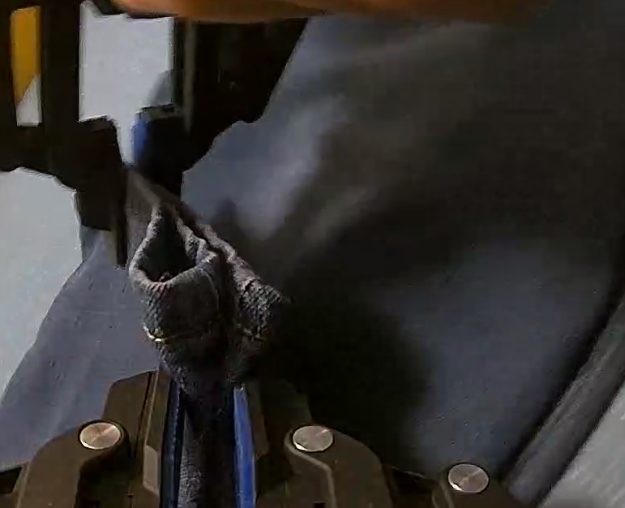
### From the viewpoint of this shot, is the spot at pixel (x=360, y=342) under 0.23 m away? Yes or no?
Yes

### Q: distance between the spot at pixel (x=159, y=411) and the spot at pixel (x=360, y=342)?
Just about 6.1 cm.

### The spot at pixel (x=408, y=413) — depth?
Estimated at 11.8 cm.

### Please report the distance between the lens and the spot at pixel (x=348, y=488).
Close to 7.2 cm.

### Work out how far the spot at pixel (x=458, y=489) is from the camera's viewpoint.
Close to 7.2 cm.

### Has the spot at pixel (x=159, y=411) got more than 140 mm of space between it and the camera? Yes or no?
No

